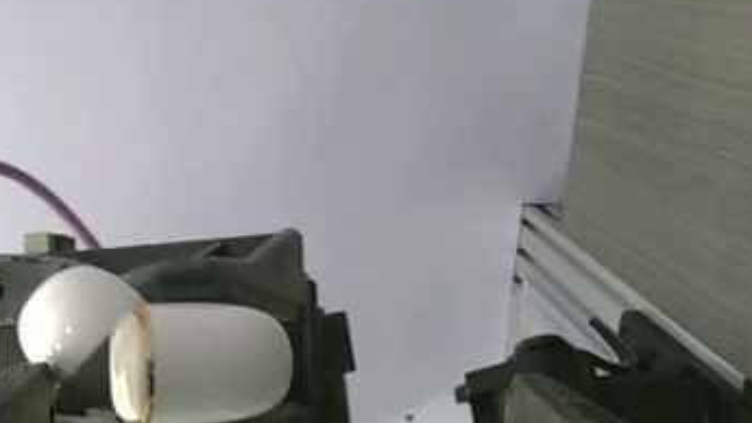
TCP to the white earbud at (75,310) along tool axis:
0.4in
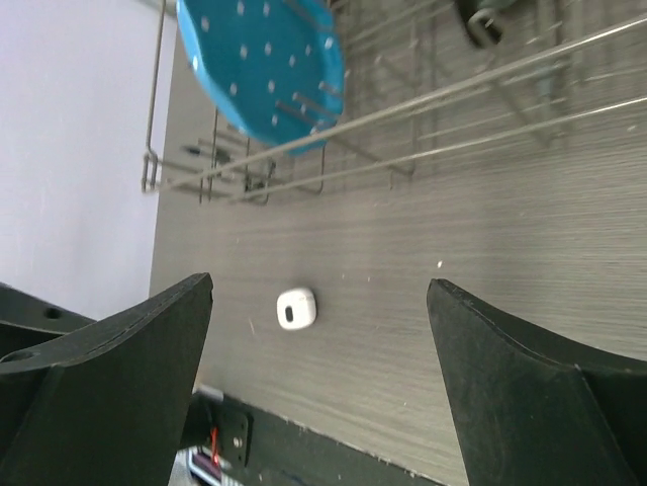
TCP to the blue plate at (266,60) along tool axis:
10.0in
